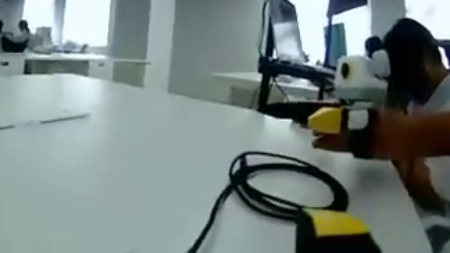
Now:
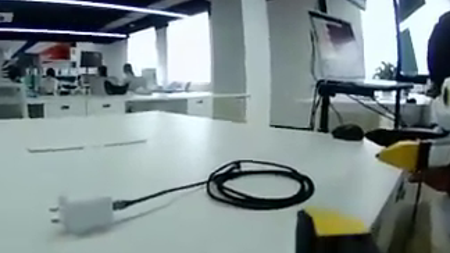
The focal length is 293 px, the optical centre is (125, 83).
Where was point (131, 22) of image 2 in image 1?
out of view
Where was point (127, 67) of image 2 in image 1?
[22, 23]
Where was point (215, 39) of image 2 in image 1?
[120, 4]
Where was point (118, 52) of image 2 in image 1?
[14, 7]
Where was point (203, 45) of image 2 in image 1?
[103, 7]
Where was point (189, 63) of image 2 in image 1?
[85, 24]
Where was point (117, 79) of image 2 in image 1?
[14, 36]
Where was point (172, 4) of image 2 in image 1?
out of view
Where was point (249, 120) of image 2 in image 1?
[147, 87]
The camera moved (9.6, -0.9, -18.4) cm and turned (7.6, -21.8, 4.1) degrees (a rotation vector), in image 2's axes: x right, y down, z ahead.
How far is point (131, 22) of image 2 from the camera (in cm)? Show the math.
In image 1: out of view, so can't triangulate
Estimated depth ~ 627.5 cm
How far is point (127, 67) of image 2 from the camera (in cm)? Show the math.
In image 1: (22, 23)
Lens distortion: too large to triangulate
Estimated depth ~ 557.8 cm
